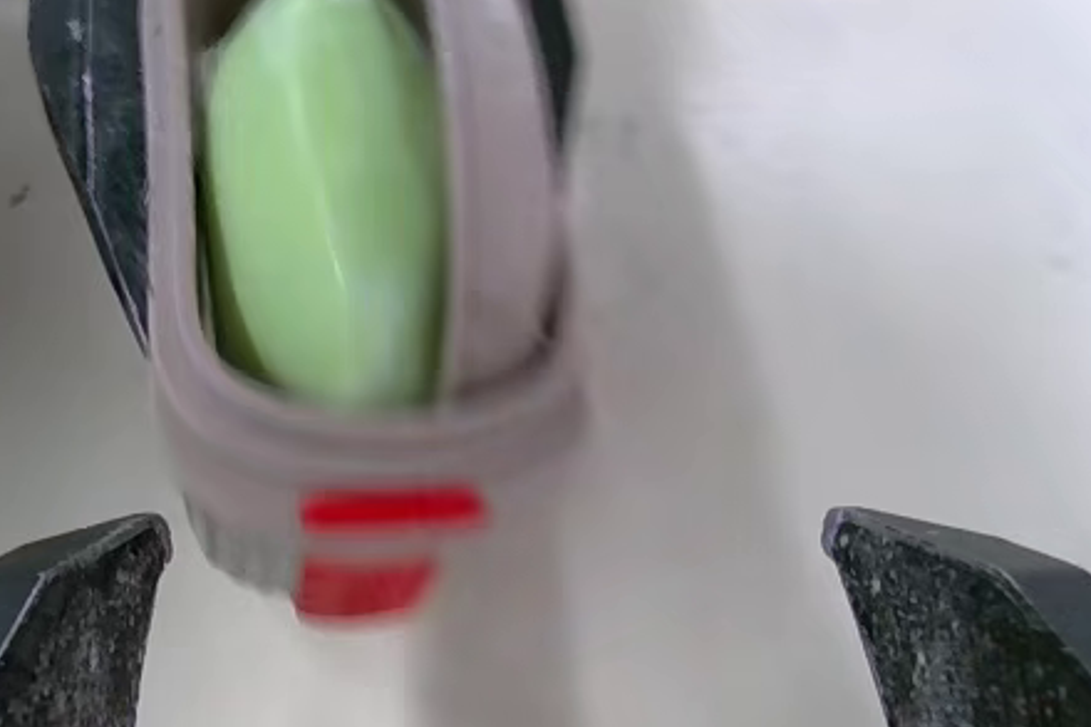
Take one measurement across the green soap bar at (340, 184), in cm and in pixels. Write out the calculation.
Physical span ≈ 2.3 cm
Edges: (207, 184), (442, 184)
Apparent span = 442 - 207 = 235 px
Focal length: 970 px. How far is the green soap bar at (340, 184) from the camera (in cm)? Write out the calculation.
Distance from the camera = focal length * physical span / apparent span = 970 * 2.3 / 235 = 9.5 cm
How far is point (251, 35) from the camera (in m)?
0.10
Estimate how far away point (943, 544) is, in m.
0.08
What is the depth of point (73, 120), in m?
0.11
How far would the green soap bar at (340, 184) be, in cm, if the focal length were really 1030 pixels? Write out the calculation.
Distance from the camera = focal length * physical span / apparent span = 1030 * 2.3 / 235 = 10.1 cm
